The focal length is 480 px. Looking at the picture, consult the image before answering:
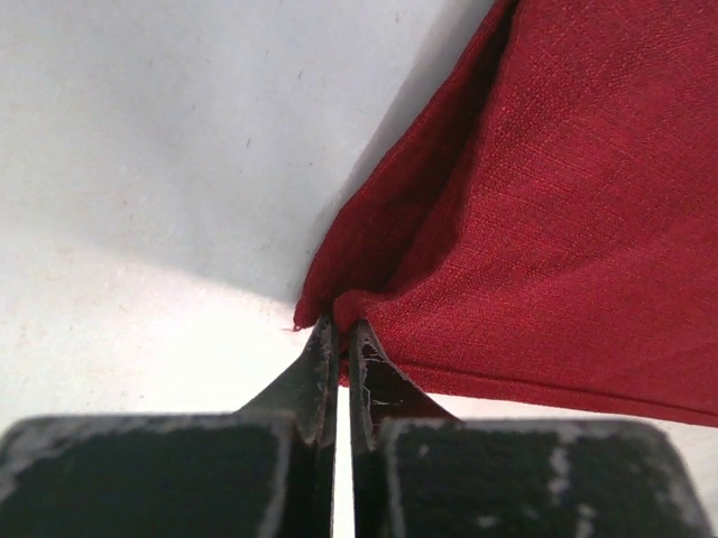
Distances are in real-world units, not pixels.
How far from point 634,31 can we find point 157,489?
0.135 meters

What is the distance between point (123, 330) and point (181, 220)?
41 mm

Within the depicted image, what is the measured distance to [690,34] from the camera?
119 mm

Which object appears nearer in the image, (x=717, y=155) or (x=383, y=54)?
(x=383, y=54)

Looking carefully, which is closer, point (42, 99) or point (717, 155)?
point (42, 99)

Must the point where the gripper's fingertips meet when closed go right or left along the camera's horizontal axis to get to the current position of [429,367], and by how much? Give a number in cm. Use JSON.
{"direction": "right", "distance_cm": 2.9}

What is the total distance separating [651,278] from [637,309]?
17 mm

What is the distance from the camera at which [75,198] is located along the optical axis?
10.7cm

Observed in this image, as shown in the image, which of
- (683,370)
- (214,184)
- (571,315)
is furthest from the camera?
(683,370)

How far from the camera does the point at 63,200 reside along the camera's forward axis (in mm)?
107

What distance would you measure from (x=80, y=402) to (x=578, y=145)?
166mm

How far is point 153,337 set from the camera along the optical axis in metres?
0.140

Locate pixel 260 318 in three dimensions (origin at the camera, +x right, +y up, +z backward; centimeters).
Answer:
(-3.0, -1.5, -14.7)

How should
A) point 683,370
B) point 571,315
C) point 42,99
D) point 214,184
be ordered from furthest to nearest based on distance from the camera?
point 683,370 → point 571,315 → point 214,184 → point 42,99

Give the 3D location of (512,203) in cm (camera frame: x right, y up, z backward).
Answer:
(4.3, 1.8, -13.6)

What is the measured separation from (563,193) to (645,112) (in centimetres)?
2.9

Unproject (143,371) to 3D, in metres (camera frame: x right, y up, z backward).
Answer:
(-0.067, -0.032, -0.147)

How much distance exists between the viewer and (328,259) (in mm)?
136

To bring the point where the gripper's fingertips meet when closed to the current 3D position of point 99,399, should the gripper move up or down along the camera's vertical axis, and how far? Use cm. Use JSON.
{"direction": "down", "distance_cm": 2.3}

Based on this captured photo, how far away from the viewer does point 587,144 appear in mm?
131

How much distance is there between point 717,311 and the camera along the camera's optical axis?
0.206 metres

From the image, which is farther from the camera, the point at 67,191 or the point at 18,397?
the point at 18,397

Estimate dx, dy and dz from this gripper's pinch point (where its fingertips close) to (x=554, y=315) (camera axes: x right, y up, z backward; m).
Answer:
(0.074, 0.001, -0.026)

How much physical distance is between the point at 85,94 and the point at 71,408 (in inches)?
4.01

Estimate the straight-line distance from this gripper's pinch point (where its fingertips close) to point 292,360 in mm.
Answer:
27

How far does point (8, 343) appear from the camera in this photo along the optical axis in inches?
5.00

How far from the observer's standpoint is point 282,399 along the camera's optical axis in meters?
0.084
